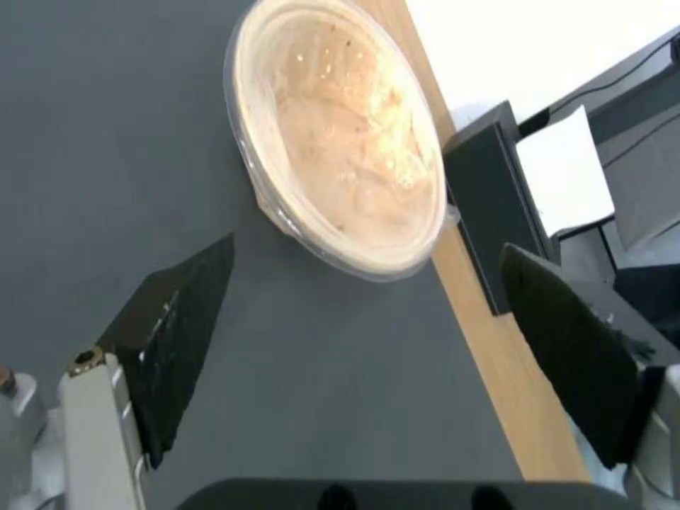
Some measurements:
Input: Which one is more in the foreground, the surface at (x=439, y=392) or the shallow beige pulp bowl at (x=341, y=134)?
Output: shallow beige pulp bowl at (x=341, y=134)
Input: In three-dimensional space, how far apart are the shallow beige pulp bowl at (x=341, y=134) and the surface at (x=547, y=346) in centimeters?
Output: 20.2
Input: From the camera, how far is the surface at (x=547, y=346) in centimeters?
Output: 9.9
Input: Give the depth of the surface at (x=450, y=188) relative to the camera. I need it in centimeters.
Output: 46.7
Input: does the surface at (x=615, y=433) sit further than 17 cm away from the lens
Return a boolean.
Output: False
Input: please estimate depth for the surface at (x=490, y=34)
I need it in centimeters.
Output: 51.8
